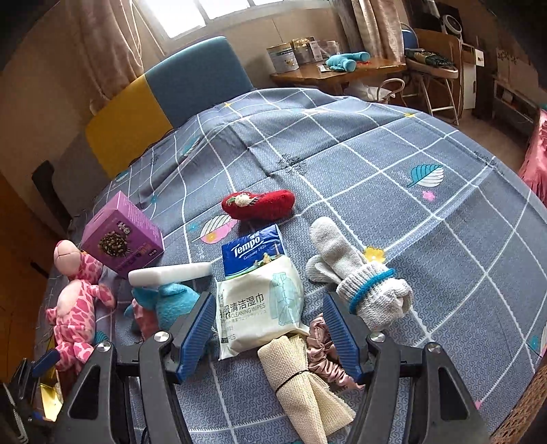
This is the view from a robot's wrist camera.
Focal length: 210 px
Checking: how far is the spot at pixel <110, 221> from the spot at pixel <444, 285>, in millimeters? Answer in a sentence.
As the crow flies, the spot at pixel <110, 221> to the spot at pixel <444, 285> is 415 mm.

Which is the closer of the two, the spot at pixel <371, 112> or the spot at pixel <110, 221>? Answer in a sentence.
Of the spot at pixel <371, 112> and the spot at pixel <110, 221>, nearest the camera position is the spot at pixel <110, 221>.

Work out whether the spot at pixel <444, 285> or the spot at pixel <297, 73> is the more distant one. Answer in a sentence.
Between the spot at pixel <444, 285> and the spot at pixel <297, 73>, the object deeper in the scene is the spot at pixel <297, 73>.

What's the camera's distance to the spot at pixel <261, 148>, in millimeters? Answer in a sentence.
The spot at pixel <261, 148> appears at a camera distance of 381 mm.

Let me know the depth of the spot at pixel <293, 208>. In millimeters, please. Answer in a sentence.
The distance between the lens and the spot at pixel <293, 208> is 283 mm.

